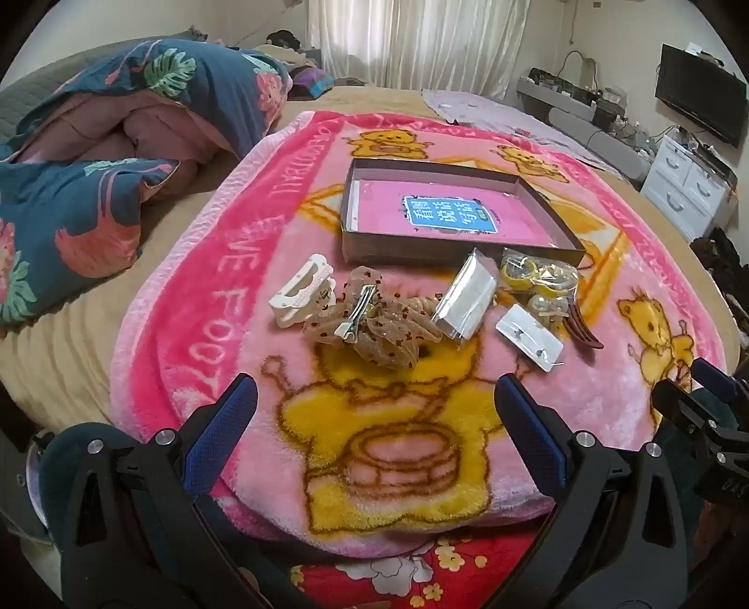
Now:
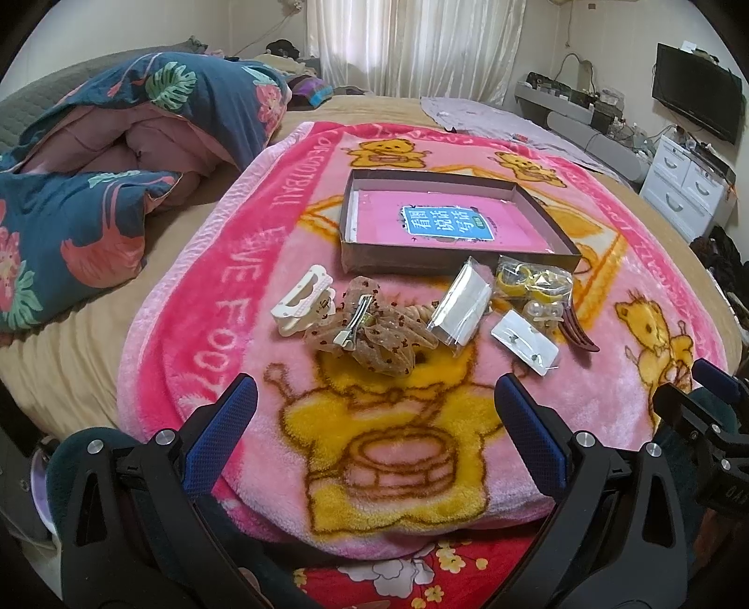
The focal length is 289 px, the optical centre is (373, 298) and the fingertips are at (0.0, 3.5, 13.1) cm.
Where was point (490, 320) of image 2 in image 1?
[495, 313]
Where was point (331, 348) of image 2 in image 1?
[332, 340]
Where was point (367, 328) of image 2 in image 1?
[370, 319]
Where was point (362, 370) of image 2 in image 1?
[364, 363]
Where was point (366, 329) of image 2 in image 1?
[368, 321]
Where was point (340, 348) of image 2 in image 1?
[341, 340]
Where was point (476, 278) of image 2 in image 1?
[481, 270]
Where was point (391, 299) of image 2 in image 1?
[393, 290]
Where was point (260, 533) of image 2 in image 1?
[256, 532]
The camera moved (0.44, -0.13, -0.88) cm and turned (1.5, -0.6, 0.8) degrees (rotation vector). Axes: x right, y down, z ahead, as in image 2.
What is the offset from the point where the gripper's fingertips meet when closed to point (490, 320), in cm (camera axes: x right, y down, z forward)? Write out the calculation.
Match in image 1: (495, 313)
Lens distortion: small
Without the rotation = (495, 313) rotated by (-1.5, 0.6, -0.8) degrees = (499, 319)
Shift in x = 499 - 490 = 9 px, too small to triangulate
Depth by eye ≈ 25.8 cm
Right of the camera ≈ 11.1 cm
Down from the camera ≈ 2.0 cm
Offset = (right, down, depth) - fingertips = (11.1, 2.0, 25.8) - (0.0, 3.5, 13.1) = (11.1, -1.5, 12.7) cm
Between the fingers? no
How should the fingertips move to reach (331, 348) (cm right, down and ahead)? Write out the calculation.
Match in image 1: (332, 340)
Lens distortion: small
Without the rotation = (332, 340) rotated by (-1.5, 0.6, -0.8) degrees = (336, 348)
Shift in x = 336 - 331 = 5 px, too small to triangulate
Depth by eye ≈ 22.0 cm
Right of the camera = (x - centre x) · depth / focal length = (331 - 373) · 22.0 / 289 = -3.2 cm
Down from the camera = (y - centre y) · depth / focal length = (348 - 298) · 22.0 / 289 = 3.8 cm
Offset = (right, down, depth) - fingertips = (-3.2, 3.8, 22.0) - (0.0, 3.5, 13.1) = (-3.2, 0.3, 8.9) cm
Between the fingers? no
